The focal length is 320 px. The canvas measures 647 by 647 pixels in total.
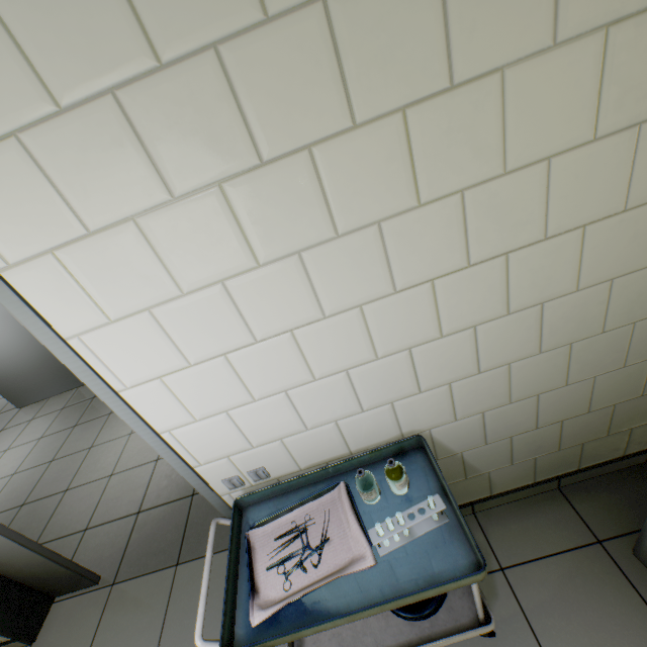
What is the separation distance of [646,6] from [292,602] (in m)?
1.97

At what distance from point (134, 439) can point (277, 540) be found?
2.86 metres

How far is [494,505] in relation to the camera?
1895mm

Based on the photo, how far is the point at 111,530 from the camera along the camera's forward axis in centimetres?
266

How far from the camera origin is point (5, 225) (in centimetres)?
84

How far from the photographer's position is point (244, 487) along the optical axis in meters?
1.55

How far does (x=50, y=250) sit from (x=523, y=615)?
7.83 feet

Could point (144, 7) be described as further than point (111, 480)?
No

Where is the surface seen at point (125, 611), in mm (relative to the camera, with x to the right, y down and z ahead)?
(-1293, 1882, 2117)

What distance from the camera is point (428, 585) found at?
107 cm

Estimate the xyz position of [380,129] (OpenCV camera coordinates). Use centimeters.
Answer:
(15, -49, 82)

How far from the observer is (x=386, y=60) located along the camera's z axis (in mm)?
748

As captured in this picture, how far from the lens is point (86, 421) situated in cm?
409

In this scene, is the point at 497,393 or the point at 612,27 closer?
the point at 612,27

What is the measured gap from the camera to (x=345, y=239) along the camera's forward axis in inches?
37.8

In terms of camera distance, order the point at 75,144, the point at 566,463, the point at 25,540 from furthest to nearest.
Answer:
the point at 25,540 > the point at 566,463 > the point at 75,144

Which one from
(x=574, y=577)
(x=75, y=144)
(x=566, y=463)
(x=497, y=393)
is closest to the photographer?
(x=75, y=144)

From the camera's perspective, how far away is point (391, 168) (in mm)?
873

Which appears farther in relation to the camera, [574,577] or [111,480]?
[111,480]

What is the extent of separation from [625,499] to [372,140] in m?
2.24

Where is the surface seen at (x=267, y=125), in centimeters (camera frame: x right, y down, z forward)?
(-14, -48, 79)

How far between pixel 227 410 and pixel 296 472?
20.2 inches

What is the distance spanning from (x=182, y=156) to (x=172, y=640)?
2.59 metres
